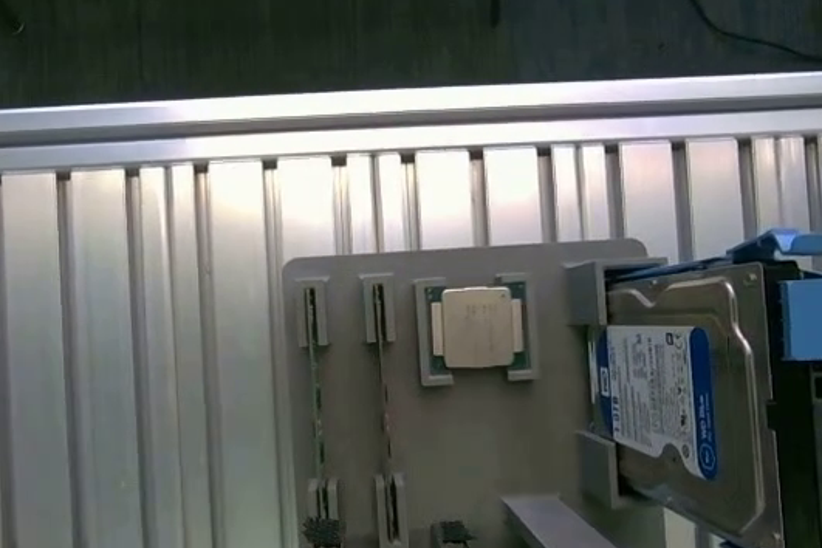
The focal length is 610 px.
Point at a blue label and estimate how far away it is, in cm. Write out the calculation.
Position in the image: (677, 398)
Edges: (648, 327), (658, 455)
Size in pixels = sqrt((658 - 648)^2 + (455 - 327)^2) = 128 px
Physical size ≈ 5.7 cm
Distance from the camera = focal length * physical size / size in pixels = 610 * 5.7 / 128 = 27.2 cm
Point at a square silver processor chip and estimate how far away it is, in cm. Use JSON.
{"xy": [476, 328], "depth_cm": 33.0}
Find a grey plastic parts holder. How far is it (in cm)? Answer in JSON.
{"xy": [545, 468], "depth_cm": 34.3}
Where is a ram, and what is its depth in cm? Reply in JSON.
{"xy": [316, 414], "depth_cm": 33.8}
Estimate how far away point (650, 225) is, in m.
0.35
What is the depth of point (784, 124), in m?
0.36
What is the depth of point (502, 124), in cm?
35.5
